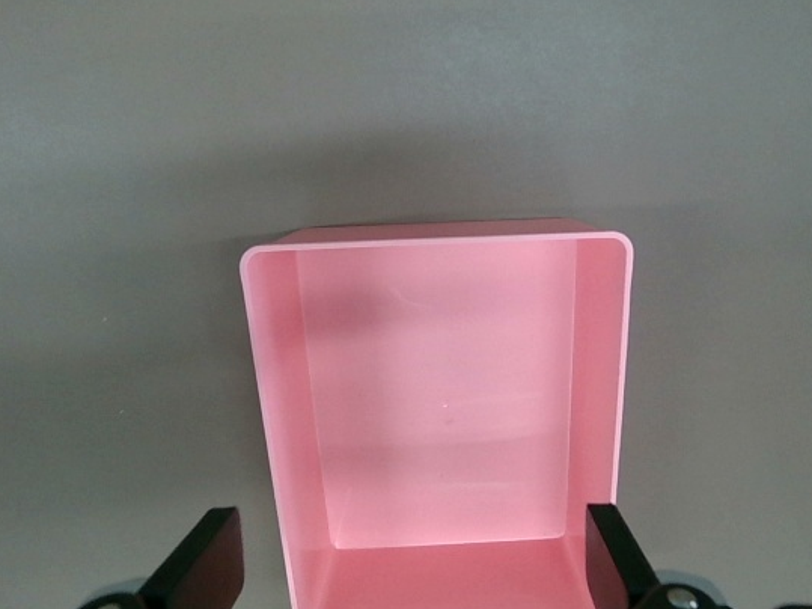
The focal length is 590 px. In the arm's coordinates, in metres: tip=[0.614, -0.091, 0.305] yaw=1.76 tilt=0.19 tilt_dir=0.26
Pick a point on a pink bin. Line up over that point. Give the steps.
Pink bin: at (440, 361)
Going straight down, the gripper lands at: (428, 262)
Offset right in the picture ≈ 0.008 m
Offset up in the picture ≈ -0.083 m
Picture right, in the arm's axes = (cos(yaw), sin(yaw)) = (cos(1.76), sin(1.76)) = (-0.188, 0.982)
Picture up, in the arm's axes = (-sin(yaw), cos(yaw)) = (-0.982, -0.188)
Move = offset right * picture right + offset up * picture up = 0.008 * (-0.188, 0.982) + (-0.083) * (-0.982, -0.188) = (0.080, 0.023) m
Goal = tip + move = (0.614, -0.091) + (0.080, 0.023) = (0.694, -0.068) m
Distance to move = sqrt(0.080^2 + 0.023^2) = 0.083 m
Lined up to begin with (within 0.02 m)? 0.083 >= 0.02, so no
